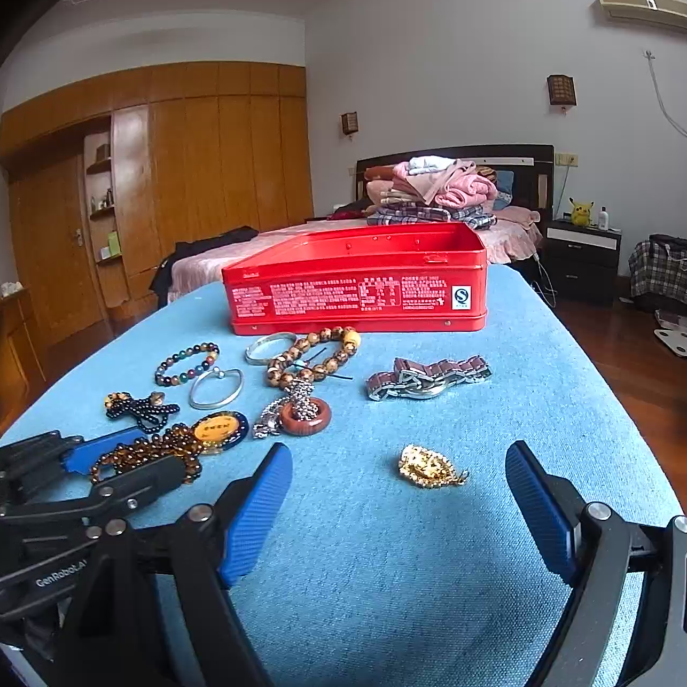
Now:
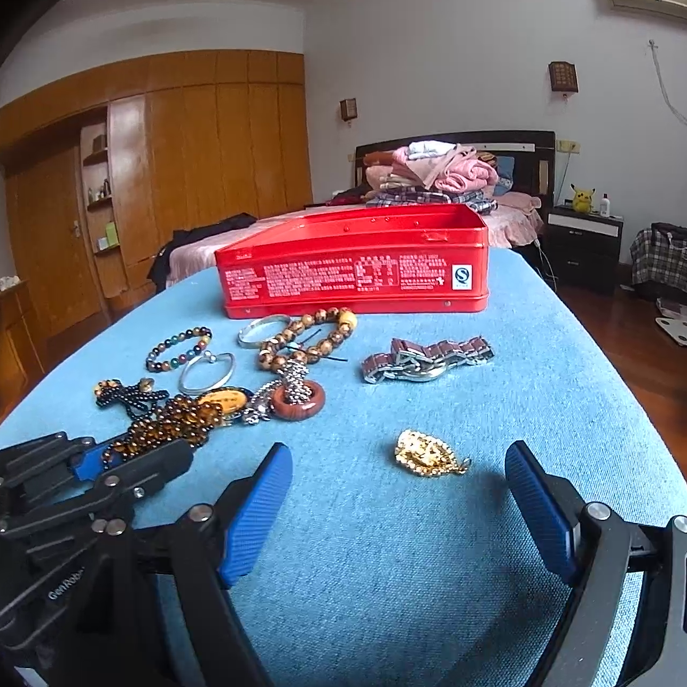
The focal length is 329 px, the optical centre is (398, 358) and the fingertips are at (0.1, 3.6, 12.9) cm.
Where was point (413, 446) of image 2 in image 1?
[415, 459]
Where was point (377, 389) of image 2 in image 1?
[381, 406]
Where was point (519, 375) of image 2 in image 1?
[515, 392]
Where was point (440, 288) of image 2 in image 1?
[441, 308]
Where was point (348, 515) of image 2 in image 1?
[356, 523]
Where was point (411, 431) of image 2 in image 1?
[414, 445]
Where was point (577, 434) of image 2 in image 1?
[569, 447]
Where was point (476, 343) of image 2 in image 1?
[475, 362]
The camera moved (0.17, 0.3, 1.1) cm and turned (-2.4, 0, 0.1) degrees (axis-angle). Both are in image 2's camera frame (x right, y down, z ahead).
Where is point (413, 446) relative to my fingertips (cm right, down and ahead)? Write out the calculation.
In image 1: (415, 459)
Lens distortion: small
With the camera's turn undone = (415, 459) rotated by (2.4, 0, -0.1) degrees = (415, 444)
Shift in x = 415 - 413 = 2 px, too small to triangulate
Depth by eye: about 13.1 cm
Right of the camera = (x - centre x) * depth / focal length = (413 - 398) * 13.1 / 329 = 0.6 cm
Down from the camera = (y - centre y) * depth / focal length = (446 - 358) * 13.1 / 329 = 3.5 cm
From the fingertips = (right, down, depth) - fingertips = (0.6, 3.5, 13.1) - (0.1, 3.6, 12.9) = (0.5, -0.1, 0.2) cm
Between the fingers? yes
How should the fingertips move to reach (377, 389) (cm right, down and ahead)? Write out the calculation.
In image 1: (381, 406)
Lens distortion: small
With the camera's turn undone = (381, 406) rotated by (2.4, 0, -0.1) degrees = (381, 392)
Shift in x = 381 - 377 = 4 px, too small to triangulate
Depth by eye: about 18.0 cm
Right of the camera = (x - centre x) * depth / focal length = (377 - 398) * 18.0 / 329 = -1.1 cm
Down from the camera = (y - centre y) * depth / focal length = (389 - 358) * 18.0 / 329 = 1.7 cm
From the fingertips = (right, down, depth) - fingertips = (-1.1, 1.7, 18.0) - (0.1, 3.6, 12.9) = (-1.2, -1.9, 5.1) cm
Between the fingers? no
